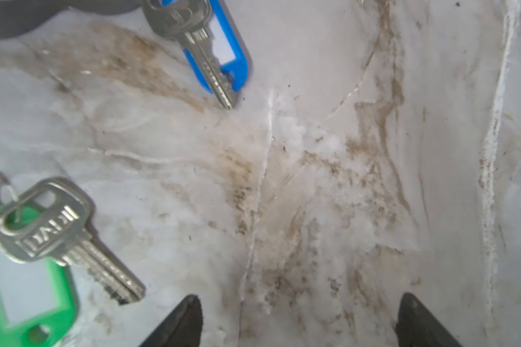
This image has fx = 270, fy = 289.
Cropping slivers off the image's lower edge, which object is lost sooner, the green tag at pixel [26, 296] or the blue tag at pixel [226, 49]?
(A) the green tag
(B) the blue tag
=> (A)
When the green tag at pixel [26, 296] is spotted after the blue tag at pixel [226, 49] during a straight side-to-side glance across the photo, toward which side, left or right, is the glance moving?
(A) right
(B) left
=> (B)
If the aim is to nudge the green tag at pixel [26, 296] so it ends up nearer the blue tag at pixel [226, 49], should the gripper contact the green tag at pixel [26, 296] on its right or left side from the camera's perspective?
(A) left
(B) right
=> (A)
